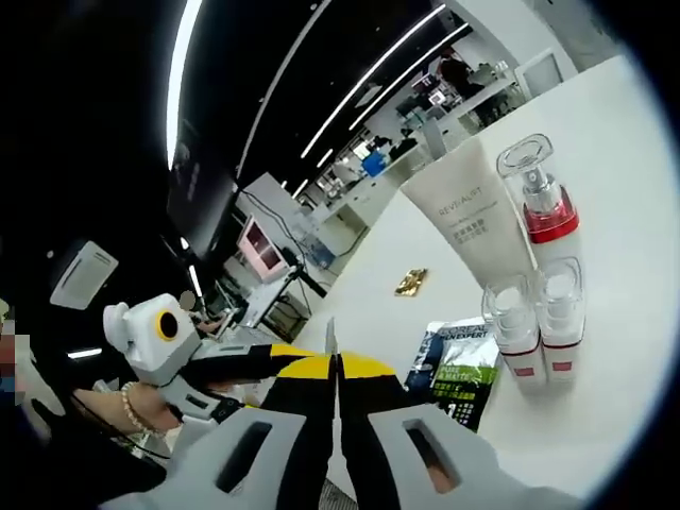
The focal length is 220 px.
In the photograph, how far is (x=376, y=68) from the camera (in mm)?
3276

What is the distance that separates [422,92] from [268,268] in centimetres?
470.5

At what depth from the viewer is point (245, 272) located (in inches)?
171.99

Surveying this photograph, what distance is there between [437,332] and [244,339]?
5.762 feet

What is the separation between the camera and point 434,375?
8.29 inches

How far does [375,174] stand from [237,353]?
2833 mm

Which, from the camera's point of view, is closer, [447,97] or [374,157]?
[374,157]

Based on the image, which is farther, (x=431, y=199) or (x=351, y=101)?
(x=351, y=101)

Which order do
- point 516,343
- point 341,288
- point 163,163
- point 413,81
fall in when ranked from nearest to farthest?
1. point 516,343
2. point 341,288
3. point 163,163
4. point 413,81

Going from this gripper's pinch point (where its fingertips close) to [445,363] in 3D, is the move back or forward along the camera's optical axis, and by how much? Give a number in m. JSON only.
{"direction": "forward", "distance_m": 0.083}

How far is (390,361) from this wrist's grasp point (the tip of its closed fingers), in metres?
0.199

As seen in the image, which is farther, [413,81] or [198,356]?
[413,81]

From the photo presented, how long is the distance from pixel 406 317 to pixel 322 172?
212.90 inches

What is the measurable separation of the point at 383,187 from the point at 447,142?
1052mm

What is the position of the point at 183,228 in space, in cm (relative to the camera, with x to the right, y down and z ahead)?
(-75.0, -13.2, 91.0)

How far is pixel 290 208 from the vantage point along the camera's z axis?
4.154 meters

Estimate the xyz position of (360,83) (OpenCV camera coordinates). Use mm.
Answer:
(473, -3457, 3522)

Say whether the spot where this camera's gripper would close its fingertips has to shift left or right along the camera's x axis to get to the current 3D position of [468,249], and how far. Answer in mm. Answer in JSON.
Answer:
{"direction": "right", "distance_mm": 74}

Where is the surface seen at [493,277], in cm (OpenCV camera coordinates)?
(10.8, 1.5, 12.8)

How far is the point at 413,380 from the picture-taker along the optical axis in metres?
0.227

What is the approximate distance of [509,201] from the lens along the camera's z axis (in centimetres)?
9.9

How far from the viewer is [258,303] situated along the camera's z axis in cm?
82.6

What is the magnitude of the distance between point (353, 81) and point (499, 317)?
16.333 ft

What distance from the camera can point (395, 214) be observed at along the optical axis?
0.836m

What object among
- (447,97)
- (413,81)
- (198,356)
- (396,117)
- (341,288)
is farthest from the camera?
(396,117)

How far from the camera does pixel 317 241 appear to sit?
12.964ft

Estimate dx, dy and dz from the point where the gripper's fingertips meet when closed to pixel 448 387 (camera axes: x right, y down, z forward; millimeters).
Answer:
(104, 80, 55)
